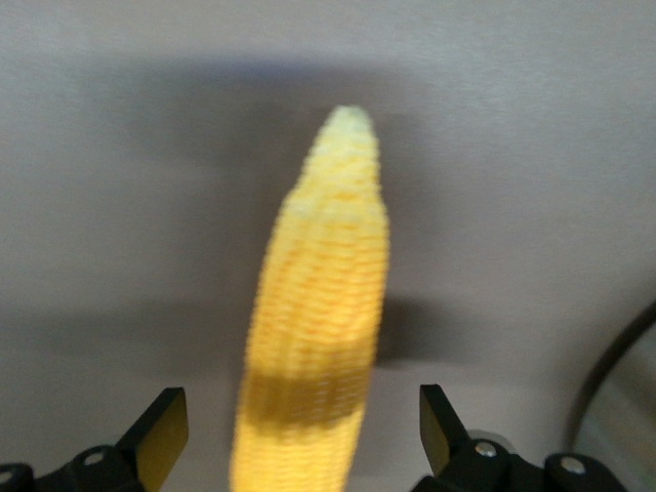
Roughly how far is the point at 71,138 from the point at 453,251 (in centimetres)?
15.5

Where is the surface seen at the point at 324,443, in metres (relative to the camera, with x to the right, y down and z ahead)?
(-0.002, 0.069, 0.139)

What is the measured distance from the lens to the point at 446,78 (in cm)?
13.6

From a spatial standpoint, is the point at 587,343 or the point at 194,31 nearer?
the point at 194,31

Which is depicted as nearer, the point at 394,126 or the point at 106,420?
the point at 394,126

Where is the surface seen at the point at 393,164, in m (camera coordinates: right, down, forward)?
(0.023, -0.031, 0.148)

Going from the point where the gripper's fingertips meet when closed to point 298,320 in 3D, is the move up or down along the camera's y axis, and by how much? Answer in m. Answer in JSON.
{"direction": "up", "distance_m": 0.037}

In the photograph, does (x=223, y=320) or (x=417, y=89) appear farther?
(x=223, y=320)

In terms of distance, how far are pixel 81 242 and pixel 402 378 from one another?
15.1 cm

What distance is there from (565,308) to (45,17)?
22.4 centimetres

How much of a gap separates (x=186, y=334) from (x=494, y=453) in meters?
0.133

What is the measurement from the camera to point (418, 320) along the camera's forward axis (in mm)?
171

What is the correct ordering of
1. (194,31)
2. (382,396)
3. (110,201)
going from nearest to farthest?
(194,31) < (110,201) < (382,396)

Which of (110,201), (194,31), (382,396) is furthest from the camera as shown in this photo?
(382,396)

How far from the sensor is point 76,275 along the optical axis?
6.70 inches

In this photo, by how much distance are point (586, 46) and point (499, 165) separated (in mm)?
46

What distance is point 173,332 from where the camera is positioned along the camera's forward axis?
179mm

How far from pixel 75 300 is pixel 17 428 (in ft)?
0.289

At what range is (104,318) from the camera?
0.177 m

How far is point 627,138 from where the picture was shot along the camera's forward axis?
140 millimetres

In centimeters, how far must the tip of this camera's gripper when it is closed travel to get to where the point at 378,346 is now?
3.8

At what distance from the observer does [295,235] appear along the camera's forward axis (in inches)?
4.73

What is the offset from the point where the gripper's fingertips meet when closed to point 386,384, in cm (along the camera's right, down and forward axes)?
(3.7, 0.3, 1.8)

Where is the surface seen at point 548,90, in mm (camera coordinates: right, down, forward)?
(76, -54, 136)

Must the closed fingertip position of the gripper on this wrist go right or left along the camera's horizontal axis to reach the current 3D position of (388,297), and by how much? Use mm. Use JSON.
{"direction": "right", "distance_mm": 36}

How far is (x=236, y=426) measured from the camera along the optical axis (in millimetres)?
195

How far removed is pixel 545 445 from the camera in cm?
18.9
